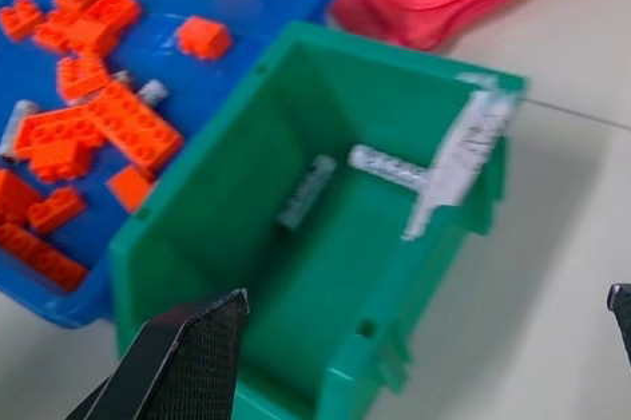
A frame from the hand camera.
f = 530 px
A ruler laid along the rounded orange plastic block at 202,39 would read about 0.039 m.
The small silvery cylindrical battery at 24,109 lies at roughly 0.361 m from the camera.
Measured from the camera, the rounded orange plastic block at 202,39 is 0.350 m away.
